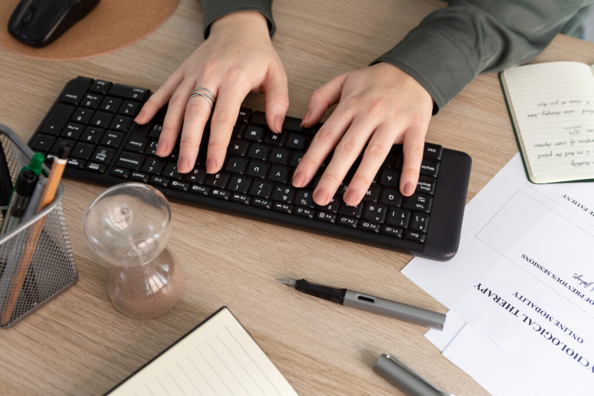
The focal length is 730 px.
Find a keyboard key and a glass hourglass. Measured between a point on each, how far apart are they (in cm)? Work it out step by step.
Keyboard key: pixel (129, 92), depth ≈ 64.1 cm
Glass hourglass: pixel (134, 248), depth ≈ 48.2 cm
Gap across the image ≈ 13.2 cm
Depth gap = 64.1 − 48.2 = 15.9 cm
Distance = √(gap across the image² + depth gap²) = √(13.2² + 15.9²) = 20.7 cm
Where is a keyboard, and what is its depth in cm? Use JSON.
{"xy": [254, 171], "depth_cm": 59.0}
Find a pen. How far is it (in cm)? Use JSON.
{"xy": [370, 302], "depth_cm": 53.7}
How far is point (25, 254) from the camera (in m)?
0.49
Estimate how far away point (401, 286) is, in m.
0.56
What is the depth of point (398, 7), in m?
0.73
